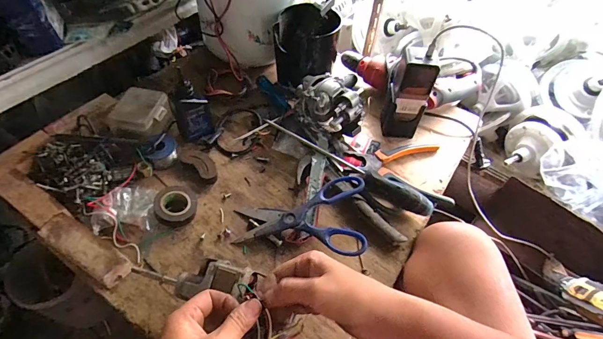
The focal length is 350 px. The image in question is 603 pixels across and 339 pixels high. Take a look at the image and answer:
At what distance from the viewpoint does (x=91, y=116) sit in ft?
1.941

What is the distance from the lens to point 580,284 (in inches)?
23.84

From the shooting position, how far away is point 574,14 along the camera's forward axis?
0.883m

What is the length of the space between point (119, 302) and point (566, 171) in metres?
0.825

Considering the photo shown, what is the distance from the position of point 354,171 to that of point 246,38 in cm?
33.9

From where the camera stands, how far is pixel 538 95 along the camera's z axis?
0.792 m

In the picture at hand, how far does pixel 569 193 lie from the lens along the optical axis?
0.711 meters

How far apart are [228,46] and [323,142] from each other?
0.908 ft

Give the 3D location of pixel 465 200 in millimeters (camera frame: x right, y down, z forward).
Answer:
(380, 72, 804)

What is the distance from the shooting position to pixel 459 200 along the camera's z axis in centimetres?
81.3

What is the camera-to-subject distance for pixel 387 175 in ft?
1.861

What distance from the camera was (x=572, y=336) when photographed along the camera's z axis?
637 millimetres

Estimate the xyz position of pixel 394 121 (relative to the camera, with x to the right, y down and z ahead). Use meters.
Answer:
(0.167, -0.087, 0.618)

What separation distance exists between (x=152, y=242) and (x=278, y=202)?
0.192 metres

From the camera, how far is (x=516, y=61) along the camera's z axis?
0.767 meters

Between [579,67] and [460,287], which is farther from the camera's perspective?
[579,67]

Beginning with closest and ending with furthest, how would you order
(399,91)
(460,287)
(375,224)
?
(460,287) < (375,224) < (399,91)

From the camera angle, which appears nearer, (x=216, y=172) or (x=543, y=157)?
(x=216, y=172)

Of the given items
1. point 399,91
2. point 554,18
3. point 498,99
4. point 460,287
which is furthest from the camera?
point 554,18

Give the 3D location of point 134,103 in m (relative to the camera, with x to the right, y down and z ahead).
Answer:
(-0.282, -0.111, 0.583)

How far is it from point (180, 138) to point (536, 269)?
76.4 centimetres

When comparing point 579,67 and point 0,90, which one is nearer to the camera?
point 0,90

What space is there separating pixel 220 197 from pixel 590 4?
95.9 cm
